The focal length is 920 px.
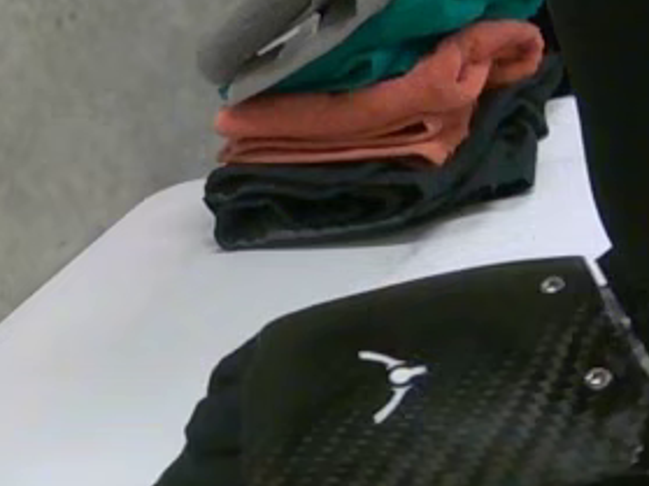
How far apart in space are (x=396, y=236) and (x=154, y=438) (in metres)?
0.226

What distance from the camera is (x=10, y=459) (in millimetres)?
550

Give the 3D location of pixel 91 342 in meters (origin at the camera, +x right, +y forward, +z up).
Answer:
(-0.172, 0.666, -0.075)

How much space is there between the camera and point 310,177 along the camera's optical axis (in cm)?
63.9

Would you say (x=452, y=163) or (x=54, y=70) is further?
(x=54, y=70)

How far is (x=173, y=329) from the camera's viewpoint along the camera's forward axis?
639mm

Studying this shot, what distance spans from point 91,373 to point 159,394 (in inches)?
3.34

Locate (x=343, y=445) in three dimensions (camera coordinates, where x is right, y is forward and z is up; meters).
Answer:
(0.003, 0.218, -0.046)

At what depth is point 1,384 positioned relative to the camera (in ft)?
2.167

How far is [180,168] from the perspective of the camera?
3.427 feet

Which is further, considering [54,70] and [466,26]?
[54,70]

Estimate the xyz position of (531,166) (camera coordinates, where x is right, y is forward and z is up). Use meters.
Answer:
(0.134, 0.632, 0.052)

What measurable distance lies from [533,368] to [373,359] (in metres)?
0.038

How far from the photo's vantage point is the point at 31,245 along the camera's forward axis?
0.831 m

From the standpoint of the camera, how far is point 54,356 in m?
0.669

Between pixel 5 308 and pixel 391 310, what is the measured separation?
62.7cm

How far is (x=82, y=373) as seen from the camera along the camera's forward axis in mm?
625

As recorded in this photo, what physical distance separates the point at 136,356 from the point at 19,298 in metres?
0.245

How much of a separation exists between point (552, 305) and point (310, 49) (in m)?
0.393

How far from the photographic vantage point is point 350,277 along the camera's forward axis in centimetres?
61.6
